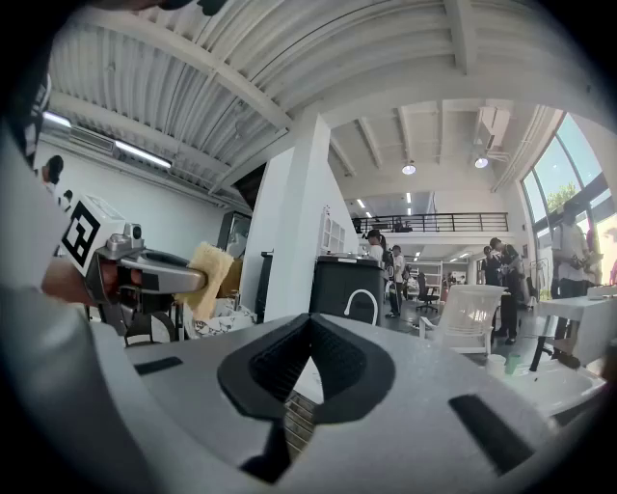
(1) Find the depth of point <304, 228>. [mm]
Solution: It's roughly 989 mm from the lens.
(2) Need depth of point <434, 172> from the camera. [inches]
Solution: Its depth is about 180.3 in.
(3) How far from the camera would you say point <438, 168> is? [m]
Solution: 4.479 m or so.
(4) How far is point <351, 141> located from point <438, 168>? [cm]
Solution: Estimated: 377.7 cm.
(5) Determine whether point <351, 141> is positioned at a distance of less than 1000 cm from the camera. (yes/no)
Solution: Yes
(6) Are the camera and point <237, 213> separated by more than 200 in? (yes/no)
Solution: No
